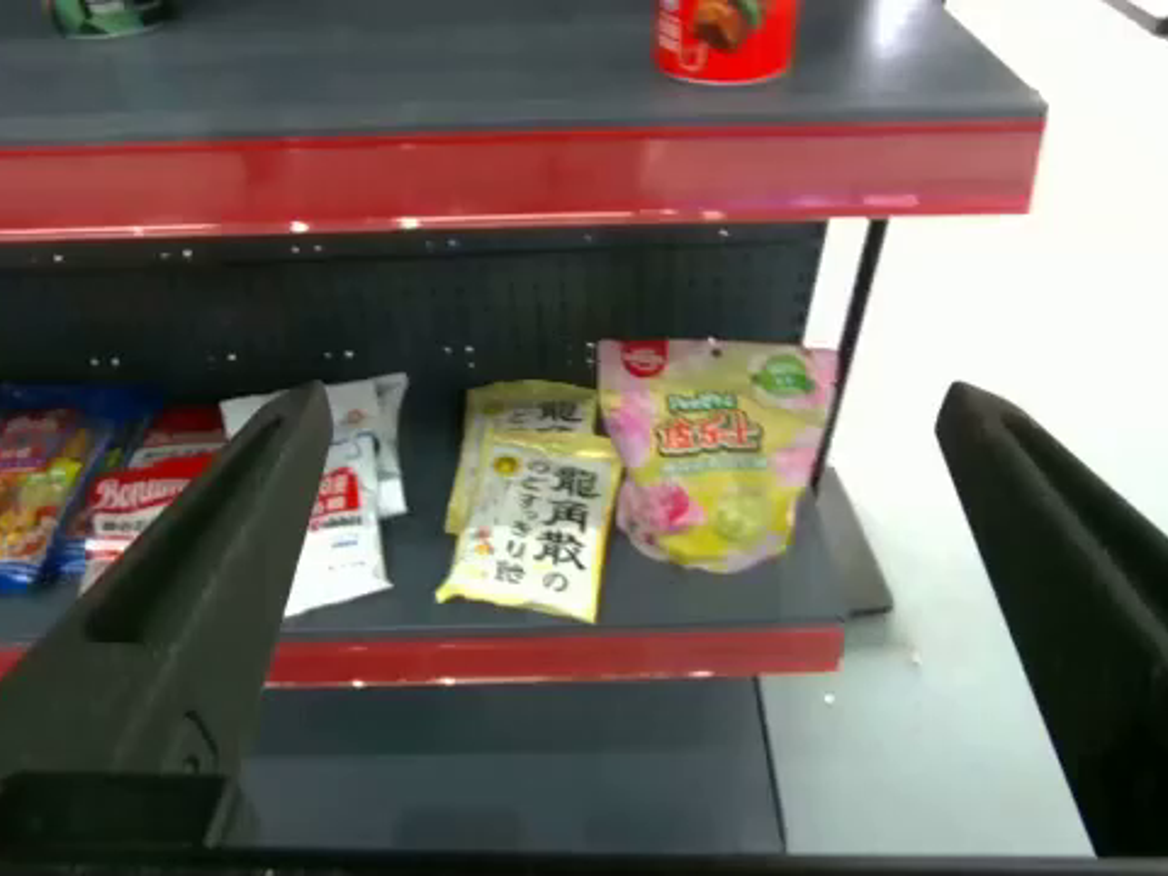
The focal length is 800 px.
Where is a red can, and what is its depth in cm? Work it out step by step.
Location: (726, 37)
Opposite edges: (658, 42), (792, 42)
Size in pixels = 792 - 658 = 134 px
Real size ~ 6.0 cm
Depth = focal length * real size / size in pixels = 800 * 6.0 / 134 = 35.8 cm
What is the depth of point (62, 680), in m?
0.073
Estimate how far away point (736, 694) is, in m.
1.034
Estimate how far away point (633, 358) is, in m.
0.596
